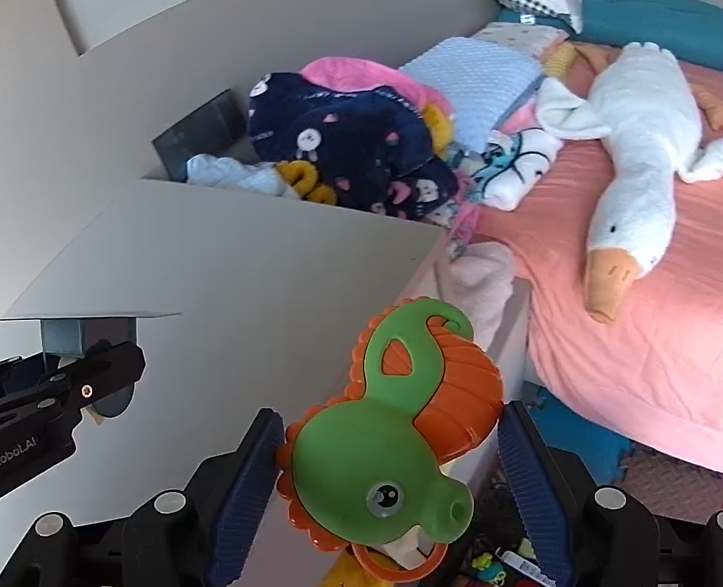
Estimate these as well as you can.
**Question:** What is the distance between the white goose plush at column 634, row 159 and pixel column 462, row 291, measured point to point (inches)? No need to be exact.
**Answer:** 16 inches

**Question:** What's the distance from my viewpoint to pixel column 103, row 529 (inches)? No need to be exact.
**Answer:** 3 inches

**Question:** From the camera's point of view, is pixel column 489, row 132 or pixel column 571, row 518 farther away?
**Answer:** pixel column 489, row 132

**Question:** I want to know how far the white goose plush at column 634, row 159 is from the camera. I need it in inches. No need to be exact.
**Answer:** 25 inches

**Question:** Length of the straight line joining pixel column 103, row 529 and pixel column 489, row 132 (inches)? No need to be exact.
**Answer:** 32 inches

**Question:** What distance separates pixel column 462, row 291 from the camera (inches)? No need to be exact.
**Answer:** 25 inches

